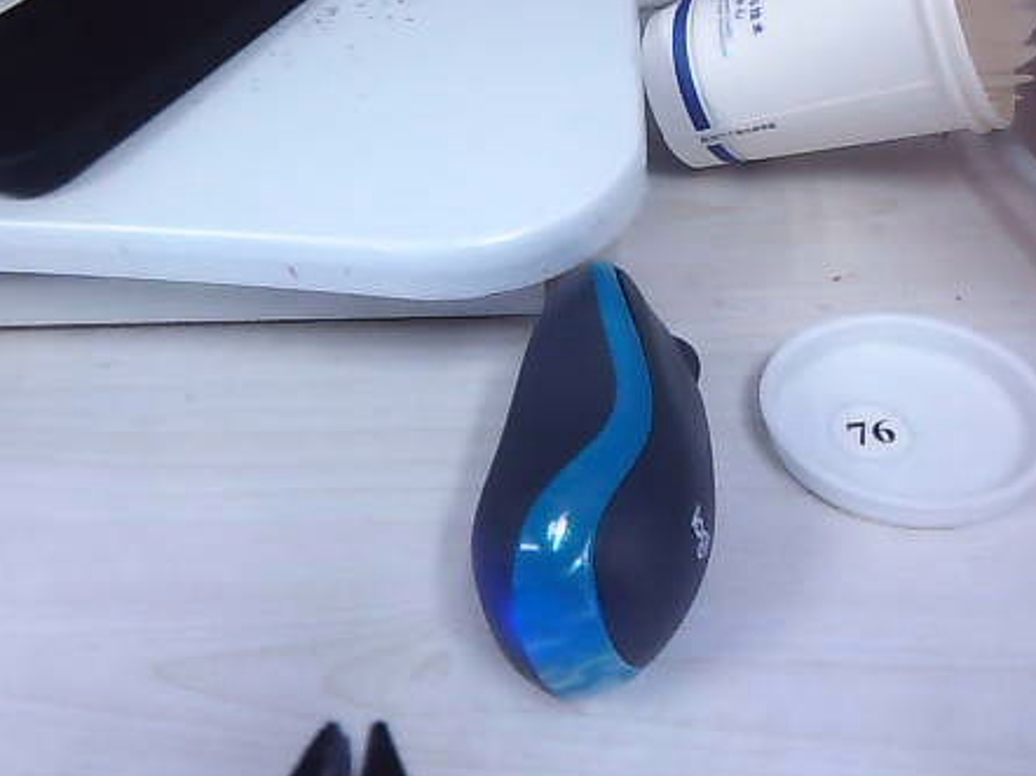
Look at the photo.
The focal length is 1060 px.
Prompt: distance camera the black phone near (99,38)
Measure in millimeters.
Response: Estimated at 328 millimeters.

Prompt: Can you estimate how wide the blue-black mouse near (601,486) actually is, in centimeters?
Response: Roughly 4.5 centimeters.

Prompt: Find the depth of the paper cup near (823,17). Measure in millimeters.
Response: Close to 294 millimeters.

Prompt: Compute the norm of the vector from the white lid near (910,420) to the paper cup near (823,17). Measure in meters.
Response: Just about 0.112 meters.

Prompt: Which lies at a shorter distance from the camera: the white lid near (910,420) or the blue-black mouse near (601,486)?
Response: Going with the blue-black mouse.

